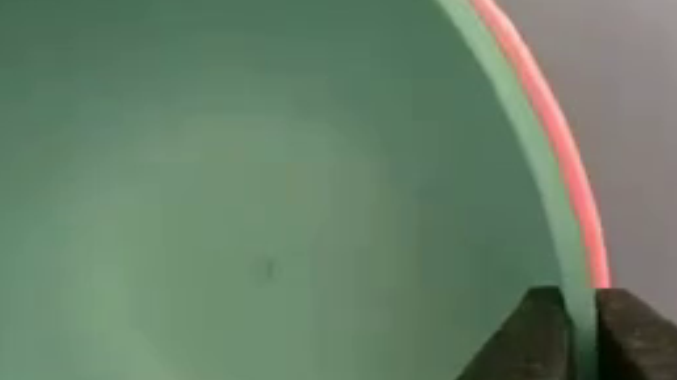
Let me know whether the teal-green bowl seen at (103, 200) is farther from the camera than 12cm.
Answer:
yes
How far from the camera would you say the spot at pixel (358, 11) is, in centimetres?
Answer:
13cm
Give me the depth of the spot at pixel (636, 51). (Unit: centimetres)
Answer:
20cm
The spot at pixel (297, 203) is less than 31cm from camera, true?
Answer:
yes
Depth reading at the spot at pixel (22, 179), in centimetres?
Answer:
17cm
How far back from the lens is the spot at pixel (9, 3), in centimetres?
Answer:
15cm
Q: distance between the teal-green bowl seen at (103, 200) and the spot at pixel (636, 51), in centimetres?
Answer:
12cm
Judging from the image, how far is the spot at pixel (103, 318) from the spot at pixel (358, 11), in centimetres?
Answer:
8cm
